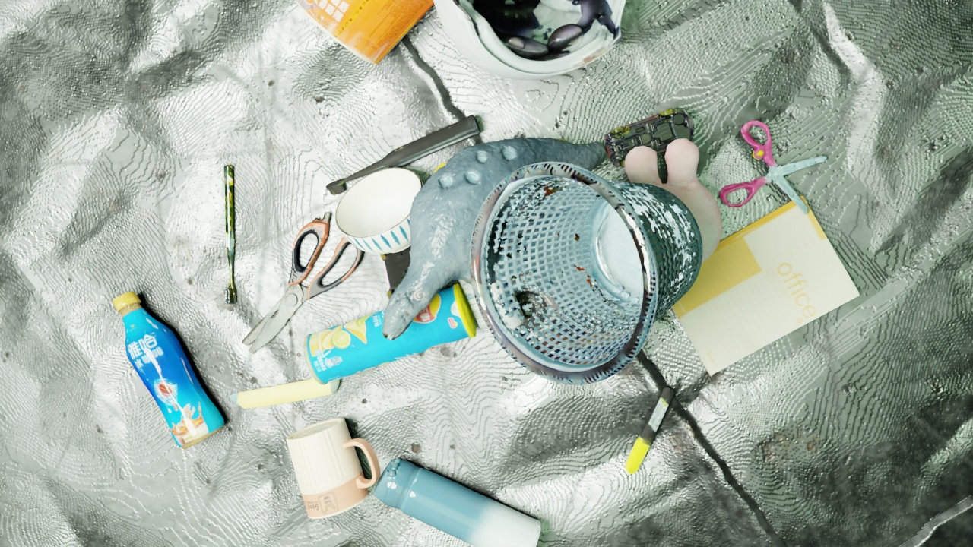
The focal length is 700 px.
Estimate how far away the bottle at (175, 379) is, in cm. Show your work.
Opposite edges: (122, 294), (205, 438)
Actual size parallel to the image plane: about 22.1 cm
Size in pixels = sqrt((205 - 122)^2 + (438 - 294)^2) = 166 px
Depth = focal length * actual size / size in pixels = 700 * 22.1 / 166 = 93.2 cm
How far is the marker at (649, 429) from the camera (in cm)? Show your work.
Opposite edges: (671, 388), (627, 472)
Actual size parallel to the image plane: about 12.3 cm
Size in pixels = sqrt((671 - 627)^2 + (472 - 388)^2) = 95 px
Depth = focal length * actual size / size in pixels = 700 * 12.3 / 95 = 90.6 cm
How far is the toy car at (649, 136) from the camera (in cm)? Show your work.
Opposite edges: (607, 152), (692, 121)
Actual size parallel to the image plane: about 11.1 cm
Size in pixels = sqrt((692 - 607)^2 + (152 - 121)^2) = 90 px
Depth = focal length * actual size / size in pixels = 700 * 11.1 / 90 = 86.3 cm
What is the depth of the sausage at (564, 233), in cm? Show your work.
Opposite edges: (571, 178), (571, 290)
Actual size parallel to the image plane: about 14.1 cm
Size in pixels = 290 - 178 = 112 px
Depth = focal length * actual size / size in pixels = 700 * 14.1 / 112 = 88.1 cm
